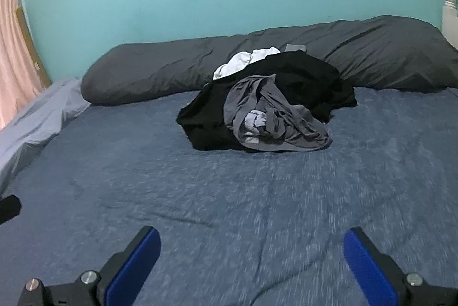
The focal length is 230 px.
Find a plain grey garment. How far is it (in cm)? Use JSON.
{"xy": [291, 128], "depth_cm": 57.3}
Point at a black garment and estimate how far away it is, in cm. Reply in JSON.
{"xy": [310, 82], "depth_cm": 62.7}
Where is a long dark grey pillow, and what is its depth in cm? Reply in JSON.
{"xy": [386, 52], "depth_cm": 67.5}
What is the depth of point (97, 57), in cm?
113.8
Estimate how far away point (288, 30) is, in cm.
85.7
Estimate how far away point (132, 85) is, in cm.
89.1
